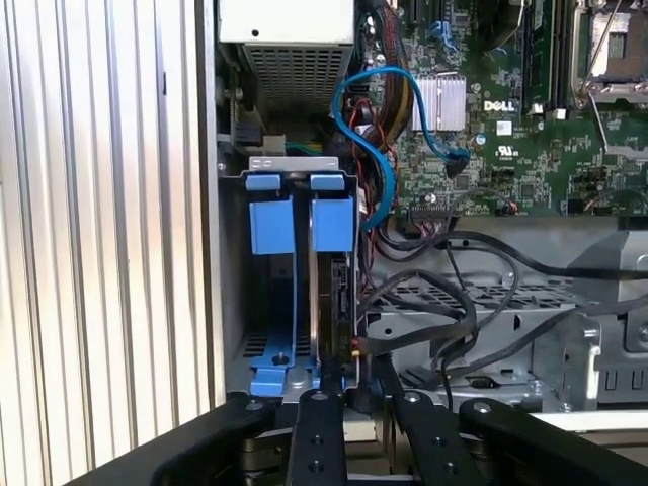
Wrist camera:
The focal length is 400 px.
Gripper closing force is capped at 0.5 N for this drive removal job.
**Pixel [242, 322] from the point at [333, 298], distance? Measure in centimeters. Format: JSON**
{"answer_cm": 9.5}

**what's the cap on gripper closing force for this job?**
The gripper closing force is capped at 0.5 N.

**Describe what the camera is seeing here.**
A black gripper reaches into an open Dell computer with a green motherboard, blue plastic drive-bay parts, a metal vented box and several loose cables.

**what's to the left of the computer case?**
A ridged, silvery metallic-looking surface runs along the left side.

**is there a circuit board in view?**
Yes, a green one.

